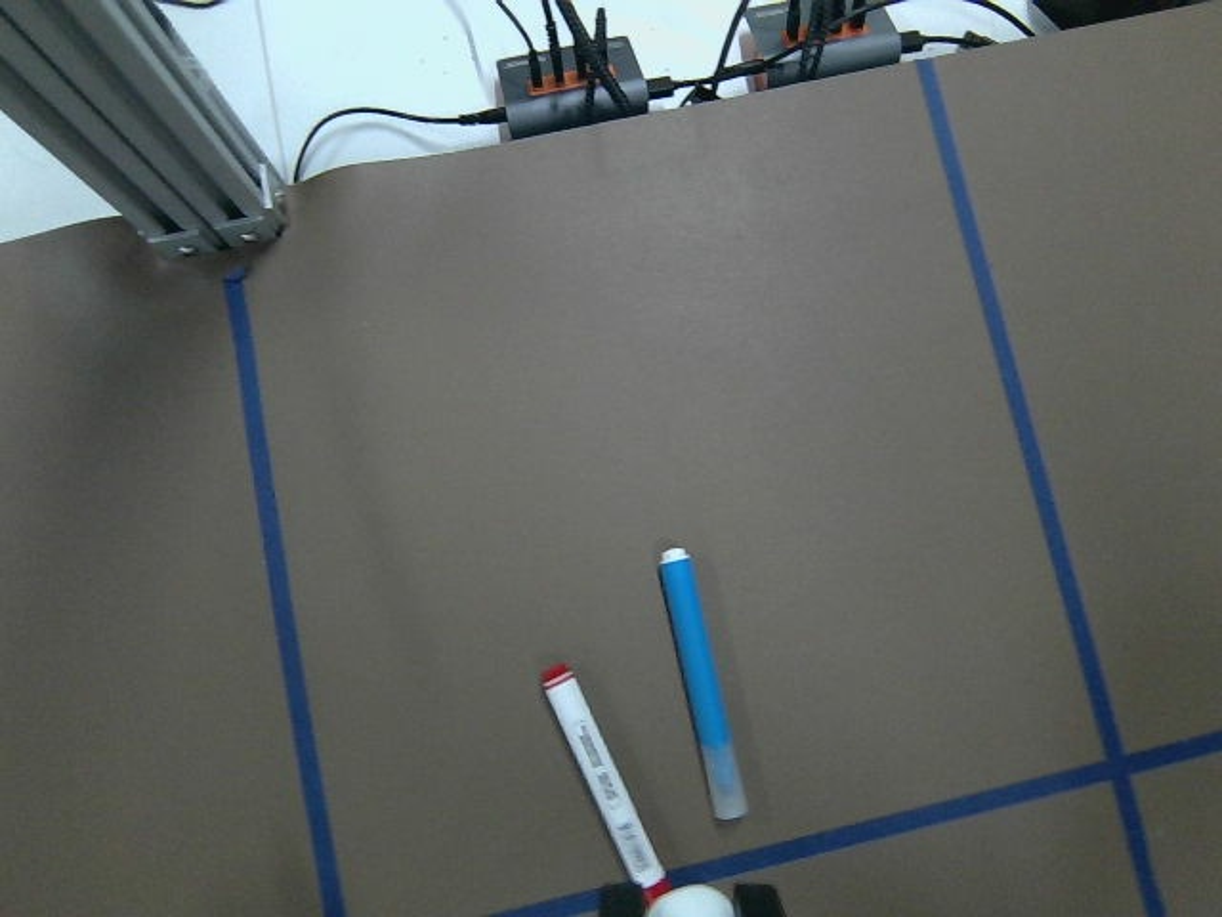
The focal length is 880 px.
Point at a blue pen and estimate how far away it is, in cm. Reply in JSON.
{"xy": [728, 797], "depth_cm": 44.2}
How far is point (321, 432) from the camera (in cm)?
45.8
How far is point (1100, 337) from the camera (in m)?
0.49
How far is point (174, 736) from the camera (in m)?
0.44
